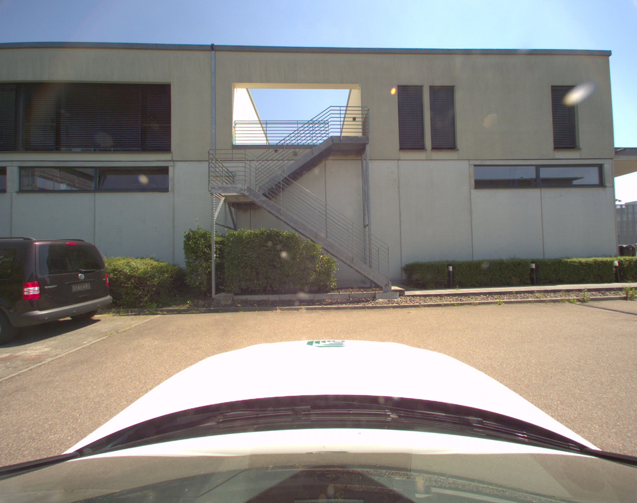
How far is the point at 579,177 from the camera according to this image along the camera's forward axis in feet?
34.9

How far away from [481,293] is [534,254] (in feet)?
14.9

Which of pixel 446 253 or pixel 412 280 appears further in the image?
pixel 446 253

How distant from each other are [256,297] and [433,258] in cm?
681

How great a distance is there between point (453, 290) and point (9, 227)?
15675 mm

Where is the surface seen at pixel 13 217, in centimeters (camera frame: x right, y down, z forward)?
(-1138, -119, 877)

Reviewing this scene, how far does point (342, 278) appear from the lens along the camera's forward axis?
9.20 meters

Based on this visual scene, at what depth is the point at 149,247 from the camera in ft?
29.3

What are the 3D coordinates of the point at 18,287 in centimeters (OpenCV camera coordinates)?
(-530, 65, 415)

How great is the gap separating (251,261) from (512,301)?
736 centimetres

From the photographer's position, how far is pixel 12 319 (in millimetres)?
4092

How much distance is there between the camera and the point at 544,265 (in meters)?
8.21

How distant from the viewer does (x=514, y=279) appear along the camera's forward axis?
26.8ft

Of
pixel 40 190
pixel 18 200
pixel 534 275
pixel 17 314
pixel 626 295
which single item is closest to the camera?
pixel 17 314

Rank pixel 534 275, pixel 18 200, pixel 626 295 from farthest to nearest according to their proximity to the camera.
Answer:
pixel 18 200, pixel 534 275, pixel 626 295

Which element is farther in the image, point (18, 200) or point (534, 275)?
point (18, 200)

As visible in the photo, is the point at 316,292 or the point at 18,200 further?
the point at 18,200

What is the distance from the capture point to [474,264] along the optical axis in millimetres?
8118

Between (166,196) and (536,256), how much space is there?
14564mm

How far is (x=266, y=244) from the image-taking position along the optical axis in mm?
6778

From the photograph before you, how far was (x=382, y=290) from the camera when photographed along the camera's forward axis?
22.9ft

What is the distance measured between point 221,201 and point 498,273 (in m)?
10.2

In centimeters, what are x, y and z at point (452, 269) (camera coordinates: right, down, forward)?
(445, 66, 822)
